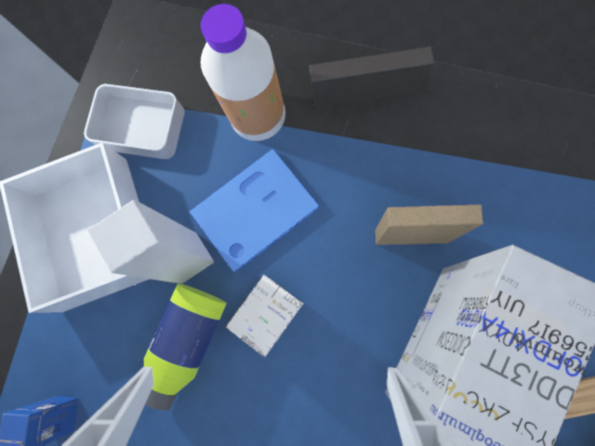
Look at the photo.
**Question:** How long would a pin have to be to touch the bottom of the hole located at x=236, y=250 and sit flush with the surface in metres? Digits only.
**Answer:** 0.004

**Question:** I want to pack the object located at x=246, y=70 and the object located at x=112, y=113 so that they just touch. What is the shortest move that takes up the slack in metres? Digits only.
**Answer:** 0.049

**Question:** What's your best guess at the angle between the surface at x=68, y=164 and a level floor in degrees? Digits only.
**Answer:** 90

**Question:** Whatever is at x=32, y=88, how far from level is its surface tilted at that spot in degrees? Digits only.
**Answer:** 90

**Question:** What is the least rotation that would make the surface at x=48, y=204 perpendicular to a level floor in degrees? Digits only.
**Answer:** 90

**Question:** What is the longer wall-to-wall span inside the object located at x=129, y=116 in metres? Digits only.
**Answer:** 0.082

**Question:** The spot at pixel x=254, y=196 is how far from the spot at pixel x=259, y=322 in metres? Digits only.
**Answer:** 0.120

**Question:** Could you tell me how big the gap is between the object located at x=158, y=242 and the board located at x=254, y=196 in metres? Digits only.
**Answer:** 0.008

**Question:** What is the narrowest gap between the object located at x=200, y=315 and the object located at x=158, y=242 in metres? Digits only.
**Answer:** 0.004

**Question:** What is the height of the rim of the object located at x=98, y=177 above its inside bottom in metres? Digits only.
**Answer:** 0.044

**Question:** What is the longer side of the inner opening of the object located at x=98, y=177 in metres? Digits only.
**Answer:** 0.121

